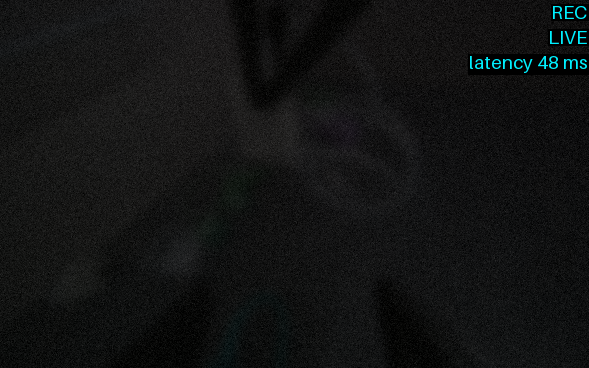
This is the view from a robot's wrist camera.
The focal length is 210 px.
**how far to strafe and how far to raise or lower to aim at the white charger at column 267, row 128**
left: 1.6 cm, up: 5.2 cm

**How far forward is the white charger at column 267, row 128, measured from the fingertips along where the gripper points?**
7.4 cm

